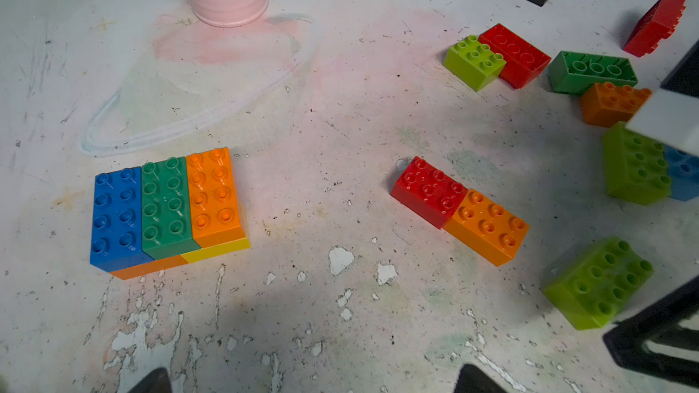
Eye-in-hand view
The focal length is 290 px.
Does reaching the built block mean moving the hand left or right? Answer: left
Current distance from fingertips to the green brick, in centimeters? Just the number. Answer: 36.6
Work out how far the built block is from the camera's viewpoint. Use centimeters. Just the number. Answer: 19.9
